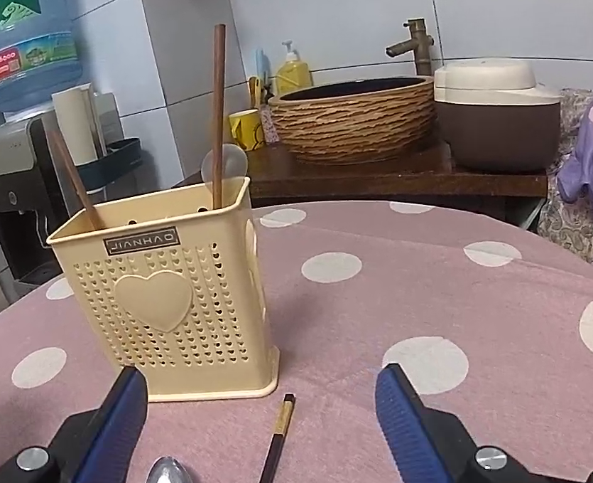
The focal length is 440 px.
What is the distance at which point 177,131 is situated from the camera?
1.013 metres

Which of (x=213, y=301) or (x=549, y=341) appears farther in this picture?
(x=549, y=341)

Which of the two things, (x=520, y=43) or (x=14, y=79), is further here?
(x=520, y=43)

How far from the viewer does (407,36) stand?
3.523ft

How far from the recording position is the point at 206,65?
110.4cm

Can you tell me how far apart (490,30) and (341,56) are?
0.431 meters

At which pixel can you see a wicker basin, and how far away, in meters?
[355, 119], 0.803 meters

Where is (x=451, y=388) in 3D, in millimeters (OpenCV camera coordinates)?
(117, 108, 299)

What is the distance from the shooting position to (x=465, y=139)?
69.6cm

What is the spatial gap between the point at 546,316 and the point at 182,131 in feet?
3.005

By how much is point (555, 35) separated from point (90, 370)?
1.241m

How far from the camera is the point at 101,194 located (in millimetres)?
912

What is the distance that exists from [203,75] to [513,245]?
91.6cm

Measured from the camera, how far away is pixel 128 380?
0.336 ft

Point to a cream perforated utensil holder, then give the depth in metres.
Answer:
(177, 297), 0.288 metres

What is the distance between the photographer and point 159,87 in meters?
0.954

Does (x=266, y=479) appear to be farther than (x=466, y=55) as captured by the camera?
No

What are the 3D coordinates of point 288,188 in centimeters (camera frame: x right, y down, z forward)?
(-1.5, -10.7, 87.5)

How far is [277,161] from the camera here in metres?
1.010
